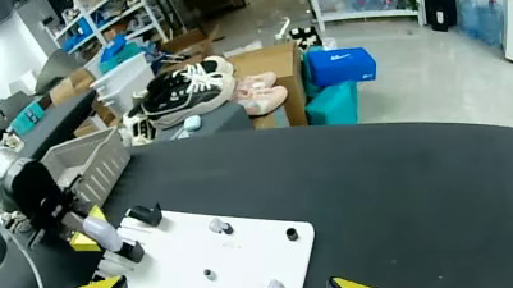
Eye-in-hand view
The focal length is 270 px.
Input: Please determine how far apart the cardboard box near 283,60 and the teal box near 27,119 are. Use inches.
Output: 78.5
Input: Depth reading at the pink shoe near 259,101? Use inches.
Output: 34.6
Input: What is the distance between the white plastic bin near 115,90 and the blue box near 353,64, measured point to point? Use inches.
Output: 58.0
